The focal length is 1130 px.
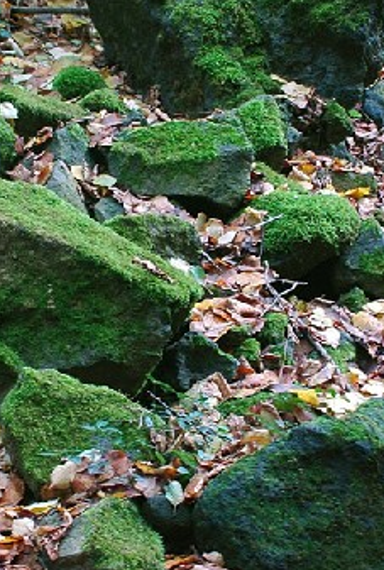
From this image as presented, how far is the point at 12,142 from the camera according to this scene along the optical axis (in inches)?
222

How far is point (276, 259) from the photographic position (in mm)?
5265

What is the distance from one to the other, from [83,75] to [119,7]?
61 centimetres

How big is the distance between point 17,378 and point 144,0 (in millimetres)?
3323

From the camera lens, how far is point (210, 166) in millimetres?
5586

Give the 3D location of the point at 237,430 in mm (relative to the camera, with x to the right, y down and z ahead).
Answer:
(163, 522, 4052)

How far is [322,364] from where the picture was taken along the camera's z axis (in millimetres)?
4656

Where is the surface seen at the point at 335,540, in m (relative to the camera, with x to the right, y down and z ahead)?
(0.45, 0.81, 3.57)

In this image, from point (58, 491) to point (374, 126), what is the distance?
3.73 m

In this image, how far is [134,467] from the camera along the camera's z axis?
3767 millimetres

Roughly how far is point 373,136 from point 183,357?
2626 mm

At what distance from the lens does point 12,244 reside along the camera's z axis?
443cm

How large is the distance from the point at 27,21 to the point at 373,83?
2282mm

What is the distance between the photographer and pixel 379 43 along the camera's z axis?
671 cm

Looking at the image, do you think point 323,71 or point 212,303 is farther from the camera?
point 323,71

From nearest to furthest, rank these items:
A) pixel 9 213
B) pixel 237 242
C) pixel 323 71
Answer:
pixel 9 213 < pixel 237 242 < pixel 323 71

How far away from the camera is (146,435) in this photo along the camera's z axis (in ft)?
12.8

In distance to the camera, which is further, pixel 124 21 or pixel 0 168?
pixel 124 21

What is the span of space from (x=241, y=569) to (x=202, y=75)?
11.9 feet

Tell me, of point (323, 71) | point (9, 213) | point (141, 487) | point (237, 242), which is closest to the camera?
point (141, 487)

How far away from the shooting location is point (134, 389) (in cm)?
439

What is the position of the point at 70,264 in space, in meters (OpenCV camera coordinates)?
(-0.48, -0.08, 4.41)

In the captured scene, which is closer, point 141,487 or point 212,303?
point 141,487
